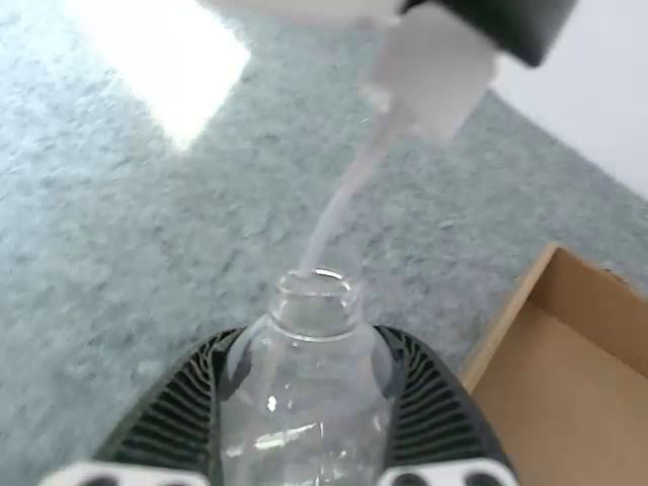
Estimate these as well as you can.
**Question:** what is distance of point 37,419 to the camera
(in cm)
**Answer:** 22.7 cm

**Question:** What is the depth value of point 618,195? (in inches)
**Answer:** 19.1 in

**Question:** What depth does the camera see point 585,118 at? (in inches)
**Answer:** 20.6 in

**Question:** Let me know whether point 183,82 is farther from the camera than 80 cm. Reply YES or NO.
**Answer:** NO

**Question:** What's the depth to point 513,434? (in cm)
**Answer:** 29.3 cm

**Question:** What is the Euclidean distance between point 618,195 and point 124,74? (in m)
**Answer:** 0.499 m

